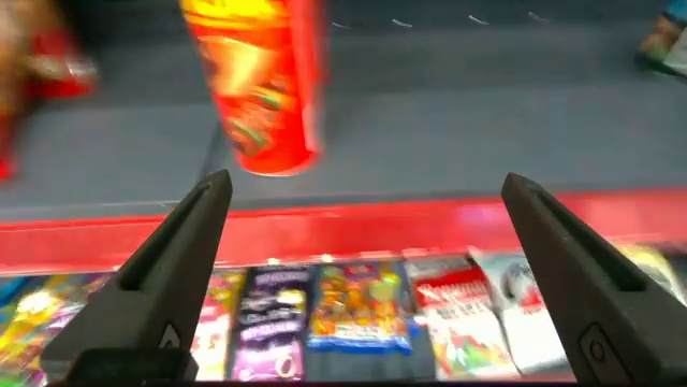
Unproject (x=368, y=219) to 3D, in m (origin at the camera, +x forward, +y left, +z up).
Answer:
(0.236, -0.016, -0.012)

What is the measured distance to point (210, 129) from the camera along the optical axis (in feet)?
1.008

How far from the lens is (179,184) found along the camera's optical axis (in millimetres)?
256

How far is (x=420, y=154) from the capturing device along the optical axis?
0.270m

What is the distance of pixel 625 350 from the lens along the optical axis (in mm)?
72

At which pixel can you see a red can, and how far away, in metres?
(263, 86), 0.210 metres

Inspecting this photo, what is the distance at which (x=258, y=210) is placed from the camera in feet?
0.778

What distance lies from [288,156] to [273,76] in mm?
58

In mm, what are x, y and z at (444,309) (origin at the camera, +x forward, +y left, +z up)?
(576, -162, -174)

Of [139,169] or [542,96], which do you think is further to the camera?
[542,96]

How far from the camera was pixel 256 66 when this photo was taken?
0.201 metres

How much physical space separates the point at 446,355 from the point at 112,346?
1.856ft

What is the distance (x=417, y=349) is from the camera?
0.561 m

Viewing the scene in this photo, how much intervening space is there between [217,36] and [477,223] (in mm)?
196

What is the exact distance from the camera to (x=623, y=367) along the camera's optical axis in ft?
0.240

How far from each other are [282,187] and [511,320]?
19.52 inches

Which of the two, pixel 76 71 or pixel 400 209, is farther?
pixel 76 71

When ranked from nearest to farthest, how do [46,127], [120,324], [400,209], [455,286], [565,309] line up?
[120,324], [565,309], [400,209], [46,127], [455,286]
